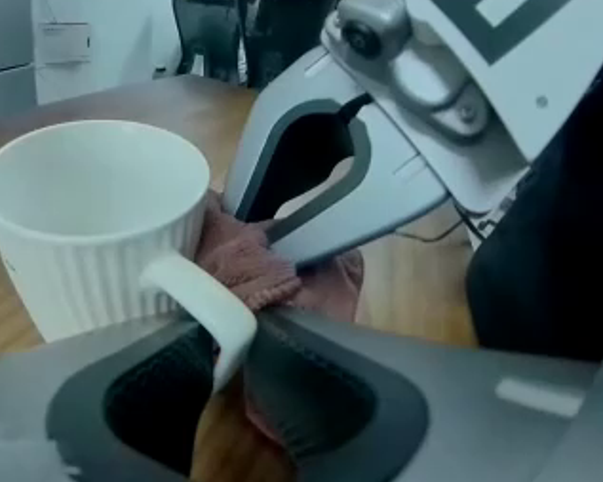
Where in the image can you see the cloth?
[263, 261]

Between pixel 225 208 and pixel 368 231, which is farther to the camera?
pixel 225 208

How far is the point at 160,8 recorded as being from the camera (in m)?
1.210

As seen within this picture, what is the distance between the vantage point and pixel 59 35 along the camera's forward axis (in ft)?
2.498

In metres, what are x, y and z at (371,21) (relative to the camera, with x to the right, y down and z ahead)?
(0.030, -0.074, 0.084)

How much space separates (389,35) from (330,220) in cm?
7.6

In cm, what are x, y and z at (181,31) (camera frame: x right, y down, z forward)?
(-64.3, -119.4, 124.8)

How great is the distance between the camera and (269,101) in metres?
0.135

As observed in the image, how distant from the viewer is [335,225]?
0.126 metres

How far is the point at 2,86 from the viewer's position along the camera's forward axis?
1.622ft

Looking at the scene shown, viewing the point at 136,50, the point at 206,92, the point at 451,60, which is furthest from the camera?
the point at 136,50

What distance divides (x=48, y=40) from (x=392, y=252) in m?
1.532

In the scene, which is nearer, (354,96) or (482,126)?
(482,126)

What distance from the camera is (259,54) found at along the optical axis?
85.0 centimetres

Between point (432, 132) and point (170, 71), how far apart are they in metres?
2.062

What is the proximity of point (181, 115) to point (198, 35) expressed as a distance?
134.2 cm

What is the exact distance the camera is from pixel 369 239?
0.123 metres

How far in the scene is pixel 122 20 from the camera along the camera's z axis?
1.024m
